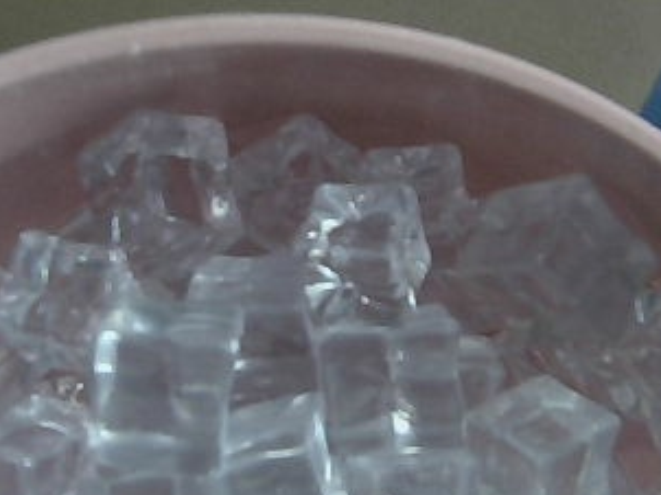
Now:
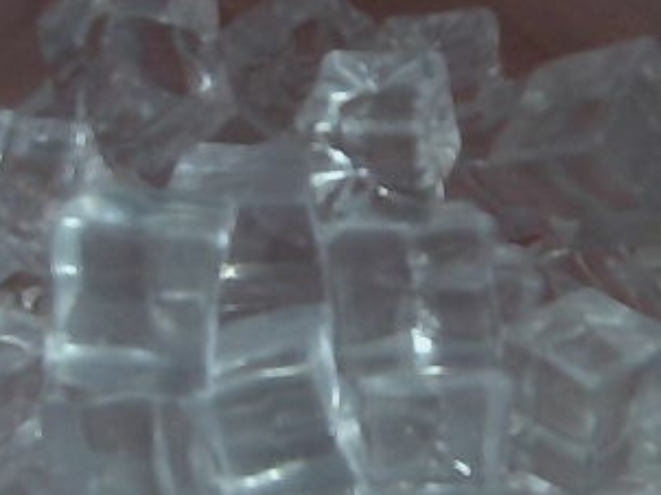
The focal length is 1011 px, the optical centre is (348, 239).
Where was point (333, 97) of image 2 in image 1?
[324, 224]
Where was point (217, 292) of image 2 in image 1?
[229, 386]
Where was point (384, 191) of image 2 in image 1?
[366, 300]
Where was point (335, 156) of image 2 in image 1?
[326, 272]
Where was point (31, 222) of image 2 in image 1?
[75, 331]
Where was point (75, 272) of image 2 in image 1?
[111, 371]
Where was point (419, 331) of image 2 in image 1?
[398, 415]
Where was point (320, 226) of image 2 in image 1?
[314, 329]
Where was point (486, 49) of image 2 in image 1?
[452, 175]
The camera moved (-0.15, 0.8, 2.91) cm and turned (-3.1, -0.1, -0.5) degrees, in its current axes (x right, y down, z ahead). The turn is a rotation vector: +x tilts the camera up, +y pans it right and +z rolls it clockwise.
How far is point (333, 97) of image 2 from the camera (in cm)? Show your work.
In image 1: (324, 224)
Lens distortion: small
Corrected for the turn = (324, 224) rotated by (3.1, 0.1, 0.5) degrees = (326, 169)
Shift in y = 169 − 97 = 72 px
Pixels from centre = 169 − 239 = -70 px
Depth = (focal length × move down − pixels from centre × move ahead) / shift = (1011 × 0.8 − (-70) × 2.91) / 72 = (808.8 − (-203.7)) / 72 = 1012.5 / 72 = 14.1 cm
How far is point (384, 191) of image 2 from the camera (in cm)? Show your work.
In image 1: (366, 300)
Lens distortion: small
Corrected for the turn = (366, 300) rotated by (3.1, 0.1, 0.5) degrees = (367, 245)
Shift in y = 245 − 191 = 54 px
Pixels from centre = 245 − 239 = 6 px
Depth = (focal length × move down − pixels from centre × move ahead) / shift = (1011 × 0.8 − 6 × 2.91) / 54 = (808.8 − 17.46) / 54 = 791.34 / 54 = 14.7 cm
